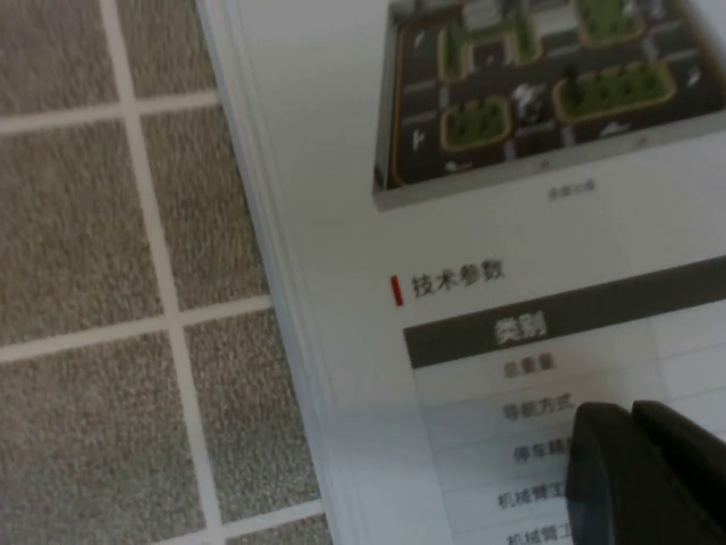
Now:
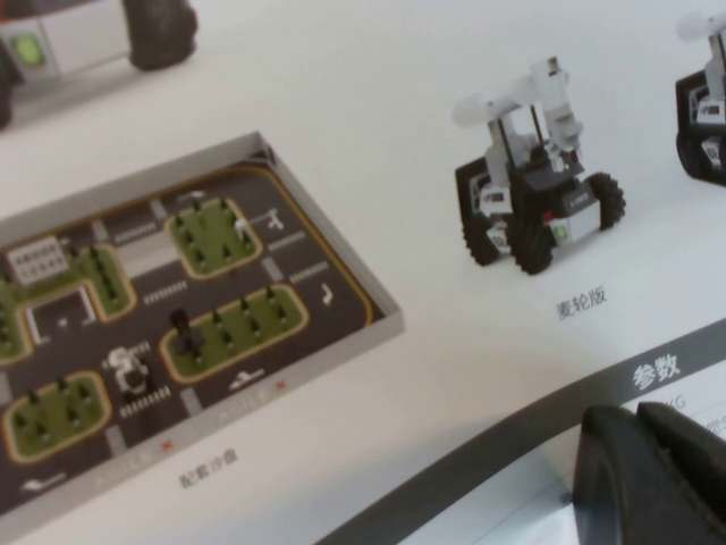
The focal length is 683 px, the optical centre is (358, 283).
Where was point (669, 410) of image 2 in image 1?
on the gripper
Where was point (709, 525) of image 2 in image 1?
on the gripper
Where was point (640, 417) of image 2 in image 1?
on the gripper
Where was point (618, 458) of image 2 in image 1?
on the gripper
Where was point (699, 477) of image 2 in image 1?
on the gripper
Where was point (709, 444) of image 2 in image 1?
on the gripper
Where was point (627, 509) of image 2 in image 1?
on the gripper
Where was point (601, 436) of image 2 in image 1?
on the gripper
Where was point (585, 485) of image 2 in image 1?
on the gripper
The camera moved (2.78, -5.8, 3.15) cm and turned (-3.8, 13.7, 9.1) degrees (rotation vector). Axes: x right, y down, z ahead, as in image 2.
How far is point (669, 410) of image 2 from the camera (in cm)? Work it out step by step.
Same point in image 1: it moves with the camera, so can't triangulate
Depth by eye ≈ 10.7 cm
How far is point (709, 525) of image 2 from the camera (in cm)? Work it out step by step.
Same point in image 1: it moves with the camera, so can't triangulate
Depth by eye ≈ 7.7 cm
